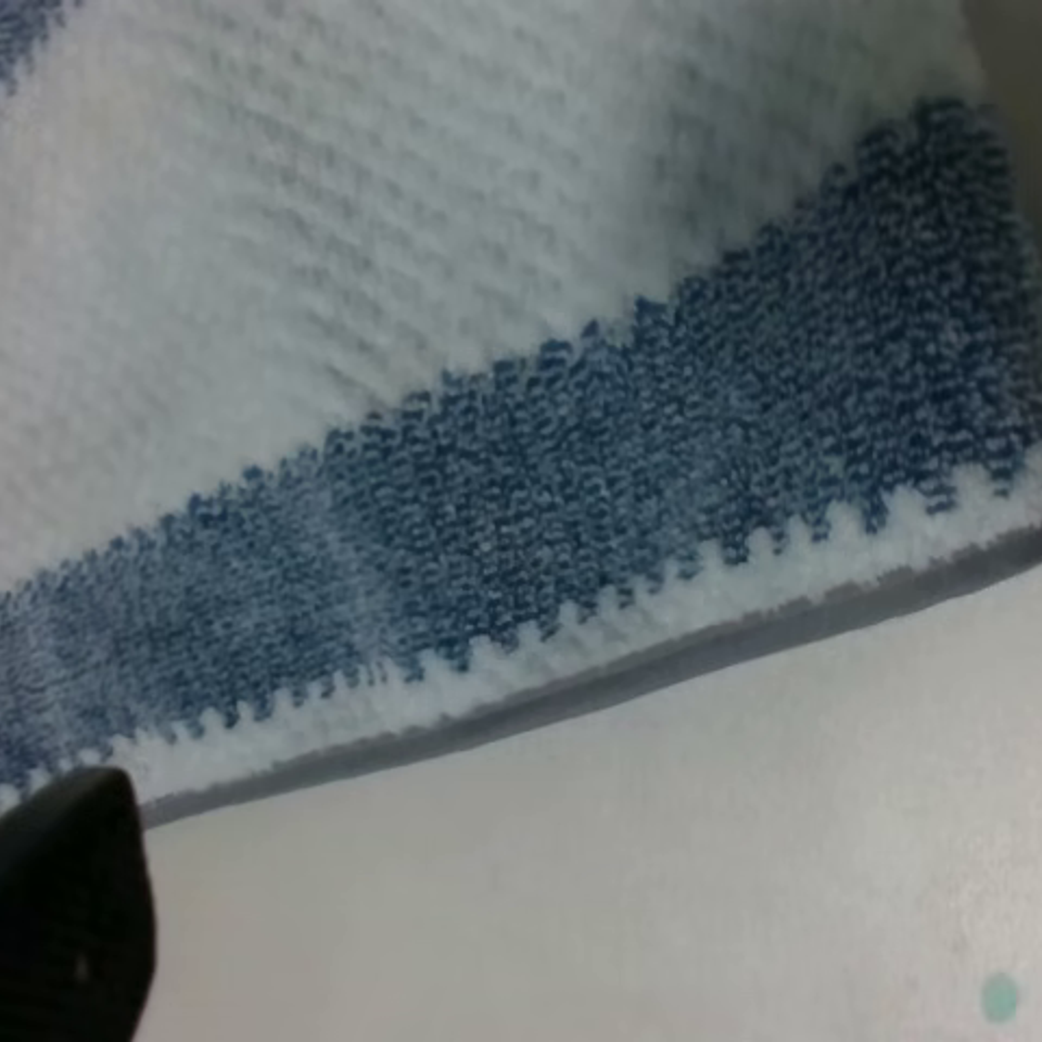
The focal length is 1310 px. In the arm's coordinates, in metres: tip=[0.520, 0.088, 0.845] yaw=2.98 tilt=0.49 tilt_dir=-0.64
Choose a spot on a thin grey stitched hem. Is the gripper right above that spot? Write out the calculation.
Thin grey stitched hem: pixel (621, 676)
Where the gripper would land: (861, 640)
Offset right in the picture ≈ -0.041 m
Offset up in the picture ≈ -0.012 m
Picture right, in the arm's axes = (cos(yaw), sin(yaw)) = (cos(2.98), sin(2.98)) = (-0.987, 0.161)
Picture up, in the arm's axes = (-sin(yaw), cos(yaw)) = (-0.161, -0.987)
Move = offset right · picture right + offset up · picture up = -0.041 · (-0.987, 0.161) + (-0.012) · (-0.161, -0.987) = (0.042, 0.005) m
Target = tip + move = (0.520, 0.088) + (0.042, 0.005) = (0.562, 0.093) m
Distance to move = √(0.042² + 0.005²) = 0.042 m
Lined up (within 0.02 m)? 0.042 ≥ 0.02, so no
